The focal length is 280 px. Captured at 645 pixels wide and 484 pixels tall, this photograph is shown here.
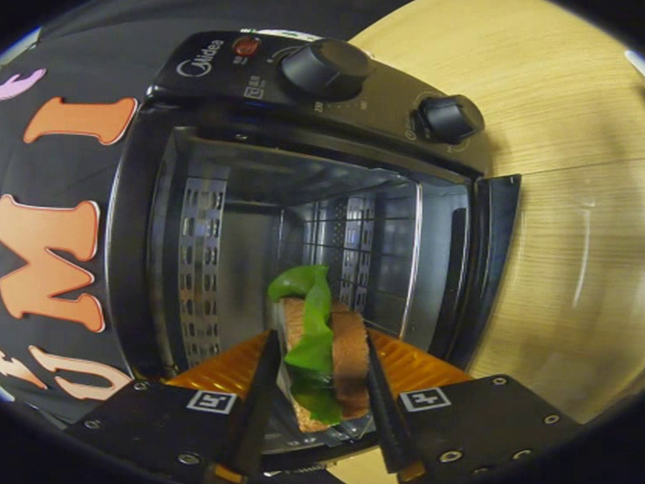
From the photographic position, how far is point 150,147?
0.299ft

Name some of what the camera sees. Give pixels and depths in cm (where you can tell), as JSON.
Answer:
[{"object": "booth wall", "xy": [46, 201]}, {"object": "sandwich", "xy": [329, 355]}, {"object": "glass door", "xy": [623, 261]}, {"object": "black toaster oven", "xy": [295, 89], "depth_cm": 10.4}, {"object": "light wooden table", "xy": [536, 63]}]

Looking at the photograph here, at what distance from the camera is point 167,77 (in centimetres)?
8.0

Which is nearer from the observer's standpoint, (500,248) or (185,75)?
(185,75)

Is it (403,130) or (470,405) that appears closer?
(470,405)

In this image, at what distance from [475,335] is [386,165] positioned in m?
0.142

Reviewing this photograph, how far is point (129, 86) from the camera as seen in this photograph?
1.529 feet

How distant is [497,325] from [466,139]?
14.8cm

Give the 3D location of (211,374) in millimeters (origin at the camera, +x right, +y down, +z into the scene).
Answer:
(-45, 62, 96)

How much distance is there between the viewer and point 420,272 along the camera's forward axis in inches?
7.57

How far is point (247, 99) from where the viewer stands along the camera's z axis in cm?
9.6

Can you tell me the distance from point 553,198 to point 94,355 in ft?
2.978

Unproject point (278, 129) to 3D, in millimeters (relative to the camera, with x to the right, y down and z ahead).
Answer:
(-18, -55, 110)

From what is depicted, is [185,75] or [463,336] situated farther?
[463,336]

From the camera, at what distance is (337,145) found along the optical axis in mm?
124

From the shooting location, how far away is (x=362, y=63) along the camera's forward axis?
0.101m

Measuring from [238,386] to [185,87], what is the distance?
13.2cm

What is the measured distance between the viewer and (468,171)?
15.9cm
